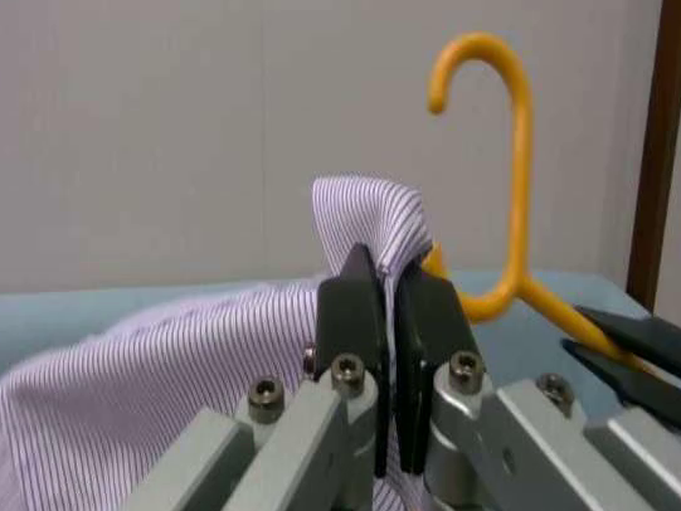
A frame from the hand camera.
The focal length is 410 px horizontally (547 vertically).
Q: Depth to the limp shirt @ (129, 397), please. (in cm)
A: Approx. 15.3 cm
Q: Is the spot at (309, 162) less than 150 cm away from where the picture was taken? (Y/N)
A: Y
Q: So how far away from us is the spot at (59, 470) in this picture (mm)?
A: Approx. 153 mm
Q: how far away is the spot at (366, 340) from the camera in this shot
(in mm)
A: Approx. 104 mm
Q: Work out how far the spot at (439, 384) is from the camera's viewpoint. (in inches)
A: Approx. 3.7 in
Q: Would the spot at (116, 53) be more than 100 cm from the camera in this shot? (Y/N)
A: N
